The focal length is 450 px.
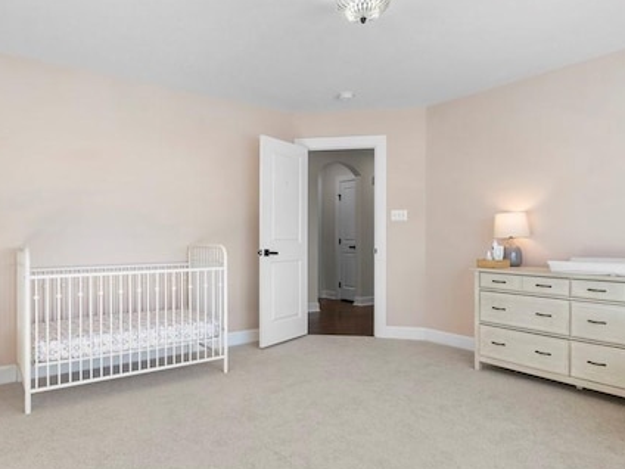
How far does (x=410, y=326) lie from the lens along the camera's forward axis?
4.39 meters

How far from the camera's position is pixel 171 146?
12.1 ft

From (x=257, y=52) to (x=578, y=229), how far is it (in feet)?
8.41

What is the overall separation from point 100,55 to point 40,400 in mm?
2259

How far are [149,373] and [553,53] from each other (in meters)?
3.56

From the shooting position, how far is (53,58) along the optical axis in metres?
2.97

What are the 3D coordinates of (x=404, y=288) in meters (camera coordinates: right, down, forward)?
(0.87, 0.52, 4.42)

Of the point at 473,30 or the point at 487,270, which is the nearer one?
the point at 473,30

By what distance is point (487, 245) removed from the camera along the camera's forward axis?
394 cm

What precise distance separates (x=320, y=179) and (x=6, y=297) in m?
4.66

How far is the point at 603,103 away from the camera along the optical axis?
3207 mm

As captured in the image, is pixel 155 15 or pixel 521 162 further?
pixel 521 162

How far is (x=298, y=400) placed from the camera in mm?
2722

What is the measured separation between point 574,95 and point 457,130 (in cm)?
97

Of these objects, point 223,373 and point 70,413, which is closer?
point 70,413

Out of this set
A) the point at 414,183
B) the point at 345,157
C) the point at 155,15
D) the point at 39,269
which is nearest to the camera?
the point at 155,15

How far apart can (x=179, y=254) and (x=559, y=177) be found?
3002 millimetres

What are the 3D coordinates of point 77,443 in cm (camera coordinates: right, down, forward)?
(-114, 101, 209)

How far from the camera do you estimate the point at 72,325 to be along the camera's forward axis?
9.20 ft

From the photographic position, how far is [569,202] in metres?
3.39

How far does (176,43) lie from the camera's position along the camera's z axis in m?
2.79

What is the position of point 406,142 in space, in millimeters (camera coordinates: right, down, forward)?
(884, -885, 4403)

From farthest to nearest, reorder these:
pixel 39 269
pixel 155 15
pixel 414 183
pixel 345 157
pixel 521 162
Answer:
pixel 345 157 → pixel 414 183 → pixel 521 162 → pixel 39 269 → pixel 155 15
